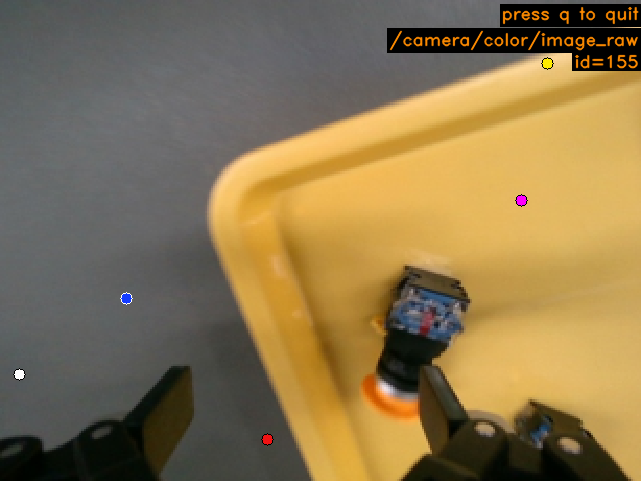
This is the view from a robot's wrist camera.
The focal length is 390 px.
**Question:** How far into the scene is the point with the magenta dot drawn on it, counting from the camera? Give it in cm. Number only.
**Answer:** 20.4

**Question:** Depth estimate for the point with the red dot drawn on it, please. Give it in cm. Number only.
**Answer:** 28.1

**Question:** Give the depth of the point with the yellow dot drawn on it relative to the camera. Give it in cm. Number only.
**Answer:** 17.0

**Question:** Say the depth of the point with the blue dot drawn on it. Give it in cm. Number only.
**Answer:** 26.3

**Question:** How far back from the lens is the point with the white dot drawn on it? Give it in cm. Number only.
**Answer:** 30.0

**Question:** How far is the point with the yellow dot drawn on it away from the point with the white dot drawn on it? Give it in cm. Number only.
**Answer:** 40.4

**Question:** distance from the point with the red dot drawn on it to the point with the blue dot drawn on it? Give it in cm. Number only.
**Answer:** 14.2

